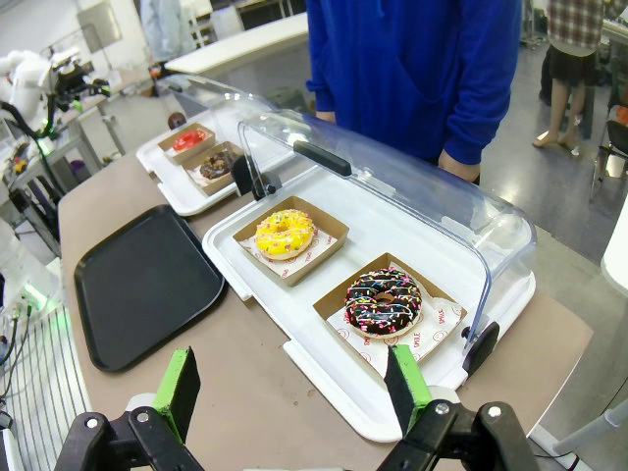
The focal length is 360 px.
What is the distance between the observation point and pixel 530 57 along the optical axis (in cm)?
299.2

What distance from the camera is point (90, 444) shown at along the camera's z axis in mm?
70

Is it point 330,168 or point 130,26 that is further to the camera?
point 130,26

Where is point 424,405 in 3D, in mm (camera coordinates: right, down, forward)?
(32, 48, 94)

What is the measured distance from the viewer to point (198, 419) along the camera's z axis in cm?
39.2

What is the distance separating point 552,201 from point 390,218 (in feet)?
4.88

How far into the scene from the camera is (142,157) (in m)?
0.89

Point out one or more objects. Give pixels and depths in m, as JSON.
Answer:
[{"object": "sprinkled chocolate donut", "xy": [384, 301], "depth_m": 0.422}, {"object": "yellow donut", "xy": [285, 234], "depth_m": 0.541}, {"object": "black tray", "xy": [142, 285], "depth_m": 0.580}]

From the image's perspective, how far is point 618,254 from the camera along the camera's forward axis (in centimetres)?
43.5

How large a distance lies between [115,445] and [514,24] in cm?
59.6

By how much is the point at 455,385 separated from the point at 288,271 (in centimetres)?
28.6

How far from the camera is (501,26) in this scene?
38.8 cm

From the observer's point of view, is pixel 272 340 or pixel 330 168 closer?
pixel 330 168

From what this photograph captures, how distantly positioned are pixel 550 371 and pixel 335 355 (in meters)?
0.27

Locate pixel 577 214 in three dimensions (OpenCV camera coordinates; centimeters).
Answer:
(132.9, -14.3, 144.4)

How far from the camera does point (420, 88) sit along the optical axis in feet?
1.79

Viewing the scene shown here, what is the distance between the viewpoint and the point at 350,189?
0.64 metres
